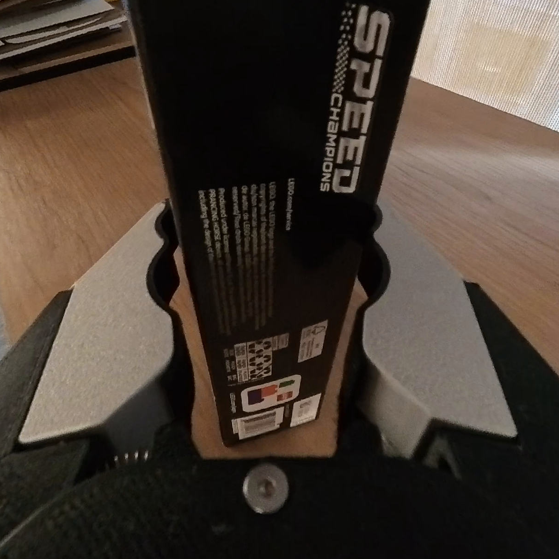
Prompt: Between point column 402, row 62 and point column 500, row 117, which is nearer the lens?
Response: Point column 402, row 62.

Prompt: depth of point column 49, row 248
Response: 34.0 centimetres.

Prompt: quick check: point column 456, row 219 or point column 421, row 377 closer to cam?
Response: Point column 421, row 377.

Prompt: Give the 3D distance separating point column 187, row 176 and point column 295, row 362.
Response: 10.6 centimetres.

Prompt: Can you tell how much farther the camera is from point column 295, row 362 than from point column 187, row 176?
Response: 8.3 centimetres.

